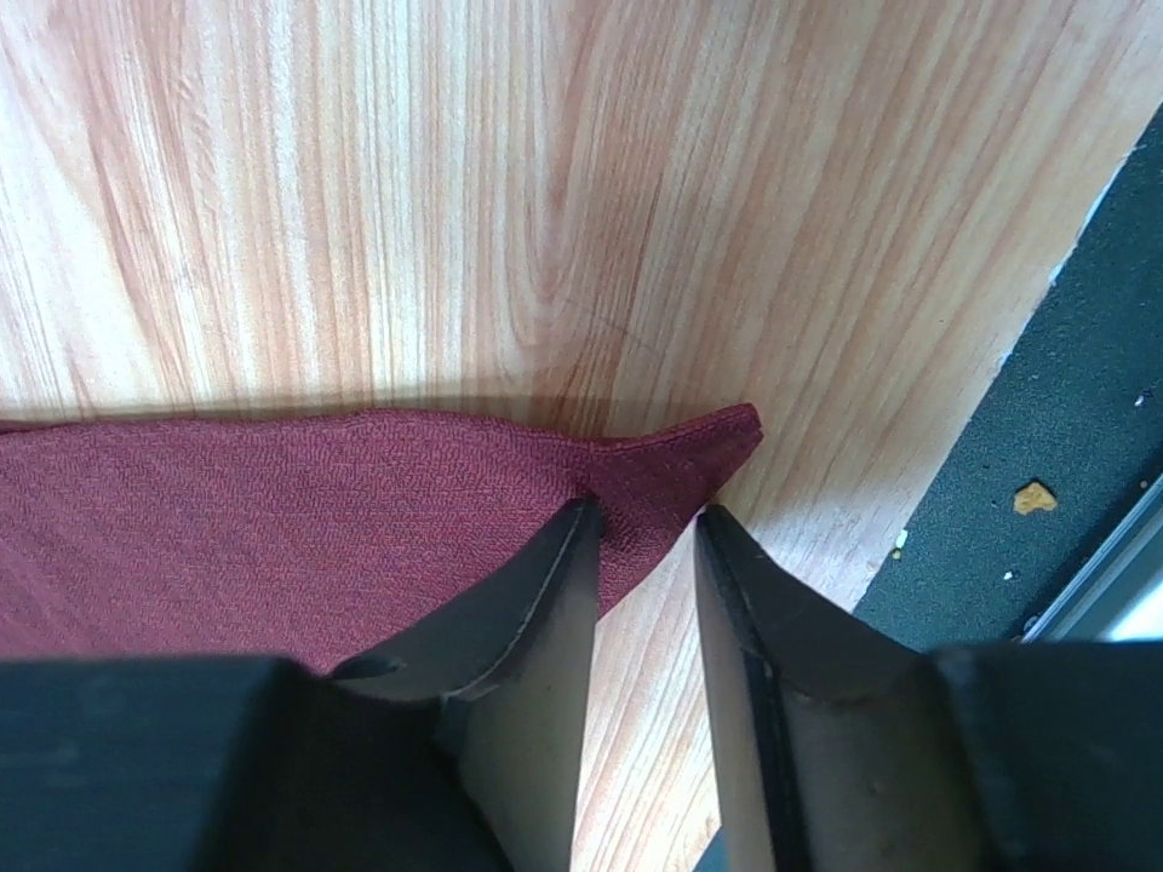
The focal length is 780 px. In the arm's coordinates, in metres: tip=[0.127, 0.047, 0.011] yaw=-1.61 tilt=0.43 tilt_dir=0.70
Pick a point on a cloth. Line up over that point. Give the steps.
Cloth: at (135, 537)
Going straight down, the gripper lands at: (652, 522)
Offset right in the image ≈ -0.151 m
Offset up in the image ≈ -0.041 m
Image right, in the arm's axes = (cos(yaw), sin(yaw)) = (cos(-1.61), sin(-1.61)) = (-0.039, -0.999)
Image up, in the arm's axes = (-sin(yaw), cos(yaw)) = (0.999, -0.039)
Move = offset right * image right + offset up * image up = -0.151 * (-0.039, -0.999) + (-0.041) * (0.999, -0.039) = (-0.035, 0.152) m
Goal = tip + move = (0.127, 0.047) + (-0.035, 0.152) = (0.092, 0.199) m
Distance to move = sqrt((-0.035)^2 + 0.152^2) = 0.156 m
Already lined up (within 0.02 m)? 0.156 >= 0.02, so no
